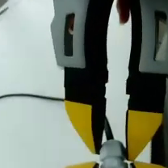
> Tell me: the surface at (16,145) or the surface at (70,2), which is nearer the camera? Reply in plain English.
The nearer one is the surface at (70,2).
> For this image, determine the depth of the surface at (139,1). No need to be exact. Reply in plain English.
I'd estimate 77 mm.
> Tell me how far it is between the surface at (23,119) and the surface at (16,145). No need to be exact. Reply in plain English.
About 55 mm, straight-line.
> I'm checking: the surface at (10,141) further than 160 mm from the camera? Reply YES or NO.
YES
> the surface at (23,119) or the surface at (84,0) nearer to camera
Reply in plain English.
That's the surface at (84,0).
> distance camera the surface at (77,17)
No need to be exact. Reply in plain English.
Maybe 96 mm.
